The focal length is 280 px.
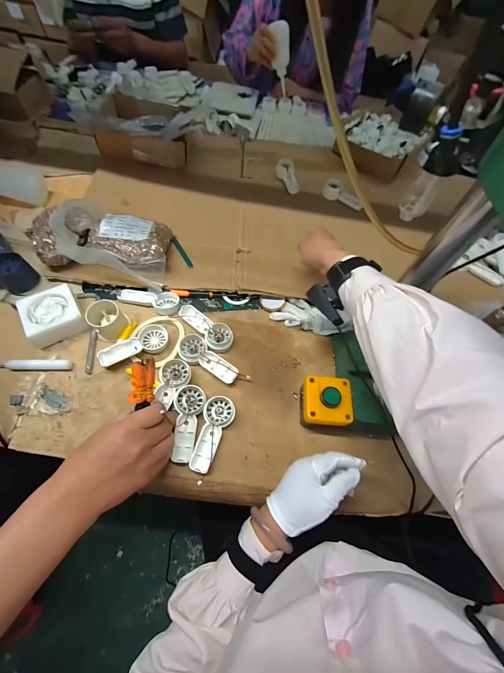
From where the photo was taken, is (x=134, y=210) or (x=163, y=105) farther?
(x=163, y=105)

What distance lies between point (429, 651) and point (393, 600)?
38mm

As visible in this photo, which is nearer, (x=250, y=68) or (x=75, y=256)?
(x=75, y=256)

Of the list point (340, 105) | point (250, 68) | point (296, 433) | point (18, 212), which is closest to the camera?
point (296, 433)

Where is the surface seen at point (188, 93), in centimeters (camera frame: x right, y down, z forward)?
(-21.1, -81.0, 97.1)

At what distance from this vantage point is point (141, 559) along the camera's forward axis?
0.872 meters

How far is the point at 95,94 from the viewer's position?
0.858 metres

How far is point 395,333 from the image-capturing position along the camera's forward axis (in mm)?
290

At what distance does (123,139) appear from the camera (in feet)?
2.186

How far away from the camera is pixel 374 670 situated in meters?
0.175

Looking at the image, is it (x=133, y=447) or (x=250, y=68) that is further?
(x=250, y=68)

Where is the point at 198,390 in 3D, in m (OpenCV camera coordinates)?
(-0.085, 0.089, 0.439)

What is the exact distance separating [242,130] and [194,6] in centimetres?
190.1

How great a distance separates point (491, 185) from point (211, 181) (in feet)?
2.086

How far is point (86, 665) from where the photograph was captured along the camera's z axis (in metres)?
0.735

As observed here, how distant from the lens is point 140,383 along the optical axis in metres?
0.346

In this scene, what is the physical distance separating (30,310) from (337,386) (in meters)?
0.505

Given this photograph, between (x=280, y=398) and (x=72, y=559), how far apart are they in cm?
93.9

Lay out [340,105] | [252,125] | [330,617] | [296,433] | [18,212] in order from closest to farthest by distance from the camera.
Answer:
[330,617], [296,433], [18,212], [252,125], [340,105]

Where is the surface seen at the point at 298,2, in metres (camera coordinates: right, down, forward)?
(0.150, -1.043, 0.917)

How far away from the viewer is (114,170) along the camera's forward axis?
0.706 meters

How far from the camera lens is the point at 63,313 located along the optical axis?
461 mm

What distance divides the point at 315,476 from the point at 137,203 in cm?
65.6
